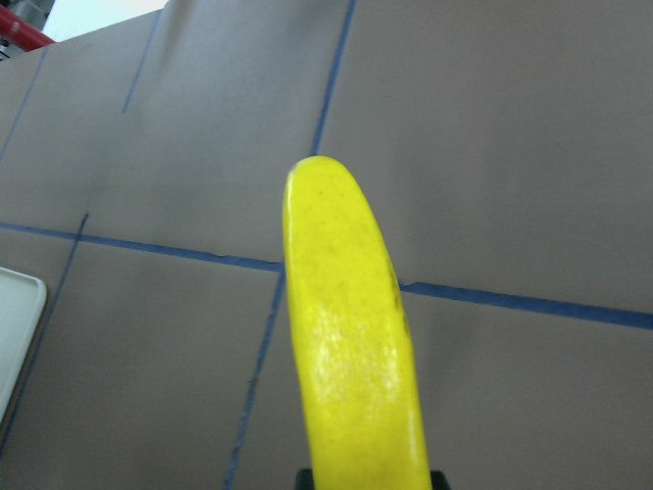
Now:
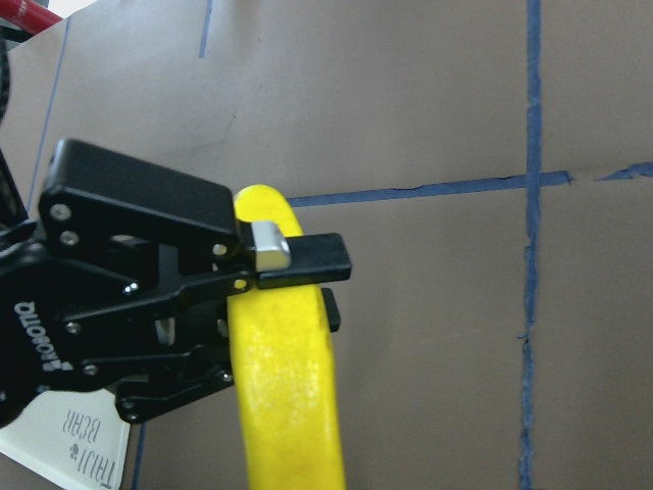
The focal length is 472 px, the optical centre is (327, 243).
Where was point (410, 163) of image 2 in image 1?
[223, 236]
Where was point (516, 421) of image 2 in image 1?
[232, 441]
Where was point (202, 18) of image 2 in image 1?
[131, 80]
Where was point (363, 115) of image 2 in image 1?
[207, 191]
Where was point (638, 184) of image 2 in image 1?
hidden
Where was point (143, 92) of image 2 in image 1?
[79, 130]
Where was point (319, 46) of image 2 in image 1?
[195, 128]
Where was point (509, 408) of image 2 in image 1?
[230, 431]
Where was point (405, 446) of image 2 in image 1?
[168, 449]
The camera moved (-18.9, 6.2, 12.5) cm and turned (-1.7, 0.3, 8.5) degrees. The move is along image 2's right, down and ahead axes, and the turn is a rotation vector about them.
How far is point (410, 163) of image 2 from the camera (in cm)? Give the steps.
Match in image 1: (223, 236)
Lens distortion: small
Corrected for the turn = (223, 236) rotated by (1.7, -0.3, -8.5) degrees = (219, 238)
Parallax in x = 219 - 410 = -191 px
Pixels from centre = 219 - 327 = -108 px
Depth = (focal length * move right - pixels from centre * move ahead) / parallax = (472 * (-18.9) - (-108) * 12.5) / (-191) = (-8920.8 - (-1350)) / (-191) = -7570.8 / (-191) = 39.6 cm
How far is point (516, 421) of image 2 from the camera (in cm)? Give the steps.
Match in image 1: (232, 441)
Lens distortion: small
Corrected for the turn = (232, 441) rotated by (1.7, -0.3, -8.5) degrees = (260, 437)
Parallax in x = 260 - 516 = -256 px
Pixels from centre = 260 - 327 = -67 px
Depth = (focal length * move right - pixels from centre * move ahead) / parallax = (472 * (-18.9) - (-67) * 12.5) / (-256) = (-8920.8 - (-837.5)) / (-256) = -8083.3 / (-256) = 31.6 cm
